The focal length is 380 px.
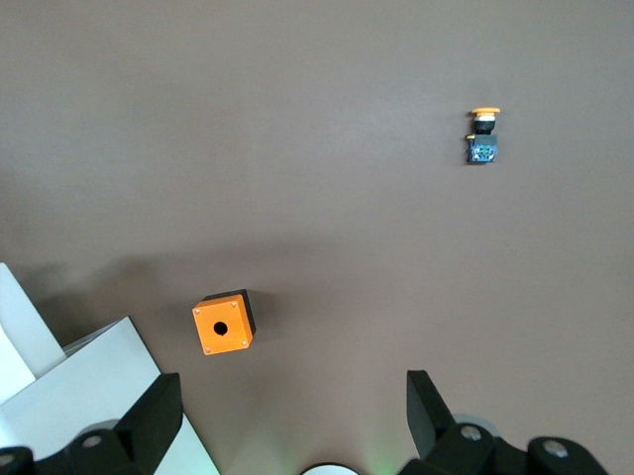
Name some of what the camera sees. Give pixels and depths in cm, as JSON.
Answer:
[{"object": "yellow-orange-capped button", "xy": [483, 134], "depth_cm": 55.4}, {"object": "cabinet", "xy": [80, 396], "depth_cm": 49.0}]

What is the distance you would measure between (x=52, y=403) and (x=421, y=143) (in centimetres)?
59.7

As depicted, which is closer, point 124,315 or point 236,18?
point 236,18

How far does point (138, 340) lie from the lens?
64.5cm

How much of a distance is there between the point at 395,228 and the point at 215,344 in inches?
13.18

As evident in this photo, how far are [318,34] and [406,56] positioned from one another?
13.5 cm

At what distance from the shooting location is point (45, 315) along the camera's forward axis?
0.66 m

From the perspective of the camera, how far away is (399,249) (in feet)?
2.01

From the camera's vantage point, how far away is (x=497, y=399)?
2.131 ft

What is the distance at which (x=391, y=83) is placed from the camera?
57.1 centimetres

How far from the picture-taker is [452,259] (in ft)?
2.01

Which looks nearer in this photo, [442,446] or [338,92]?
[442,446]

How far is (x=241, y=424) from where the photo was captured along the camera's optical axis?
679 millimetres

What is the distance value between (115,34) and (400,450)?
830 millimetres

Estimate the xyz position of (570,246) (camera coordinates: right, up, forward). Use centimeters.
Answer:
(39.6, -1.2, 60.0)

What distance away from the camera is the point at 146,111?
1.950 ft

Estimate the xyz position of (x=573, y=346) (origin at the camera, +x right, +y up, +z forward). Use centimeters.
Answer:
(42.0, -17.8, 62.8)

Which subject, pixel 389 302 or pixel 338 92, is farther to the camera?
pixel 389 302
